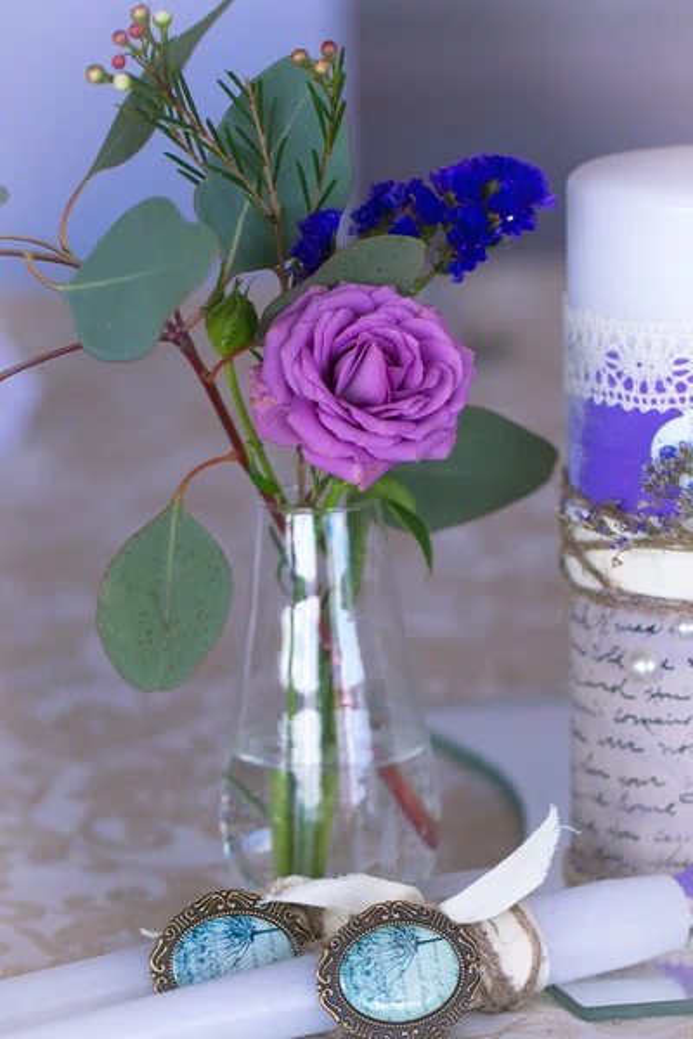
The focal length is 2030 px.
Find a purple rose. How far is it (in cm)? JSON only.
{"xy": [361, 381], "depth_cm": 46.9}
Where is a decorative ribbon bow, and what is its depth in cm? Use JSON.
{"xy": [459, 906], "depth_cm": 47.8}
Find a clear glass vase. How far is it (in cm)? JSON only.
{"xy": [328, 710], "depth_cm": 53.8}
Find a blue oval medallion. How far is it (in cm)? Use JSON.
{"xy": [229, 948], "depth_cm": 47.8}
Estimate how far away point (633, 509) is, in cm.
52.9
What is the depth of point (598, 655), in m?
0.548
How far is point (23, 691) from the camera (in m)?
0.684
